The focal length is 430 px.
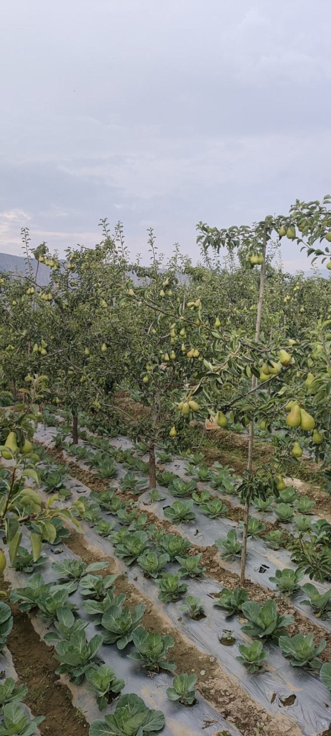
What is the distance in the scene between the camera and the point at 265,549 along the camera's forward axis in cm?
408

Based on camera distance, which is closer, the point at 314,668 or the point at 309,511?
the point at 314,668

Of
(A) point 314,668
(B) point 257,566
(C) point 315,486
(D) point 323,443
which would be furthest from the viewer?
(C) point 315,486

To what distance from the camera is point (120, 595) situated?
11.0 feet

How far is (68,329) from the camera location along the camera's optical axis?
6074mm

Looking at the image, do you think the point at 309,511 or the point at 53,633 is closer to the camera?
the point at 53,633

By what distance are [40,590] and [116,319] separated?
9.40 feet

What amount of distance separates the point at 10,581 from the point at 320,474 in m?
4.09

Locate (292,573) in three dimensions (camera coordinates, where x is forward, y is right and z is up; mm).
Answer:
(3473, 1036, -1678)

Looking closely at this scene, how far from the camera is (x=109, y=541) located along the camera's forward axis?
4496 millimetres

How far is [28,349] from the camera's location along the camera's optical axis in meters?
6.07

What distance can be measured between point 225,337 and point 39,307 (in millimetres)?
4603

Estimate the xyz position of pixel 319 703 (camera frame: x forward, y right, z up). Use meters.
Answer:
(2.51, 0.91, -1.98)

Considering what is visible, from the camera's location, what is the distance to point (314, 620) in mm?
3217

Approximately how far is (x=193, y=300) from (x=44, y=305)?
8.36 ft

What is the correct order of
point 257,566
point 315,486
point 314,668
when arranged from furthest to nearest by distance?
point 315,486 → point 257,566 → point 314,668

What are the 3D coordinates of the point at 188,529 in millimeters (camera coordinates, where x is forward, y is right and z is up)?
(4566, 242, -1740)

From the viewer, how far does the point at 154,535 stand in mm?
4238

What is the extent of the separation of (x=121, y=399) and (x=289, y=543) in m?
5.97

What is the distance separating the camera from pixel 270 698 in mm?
2580

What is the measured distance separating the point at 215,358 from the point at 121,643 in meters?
2.10

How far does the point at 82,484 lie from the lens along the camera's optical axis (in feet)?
19.4

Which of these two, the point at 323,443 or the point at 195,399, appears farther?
the point at 195,399
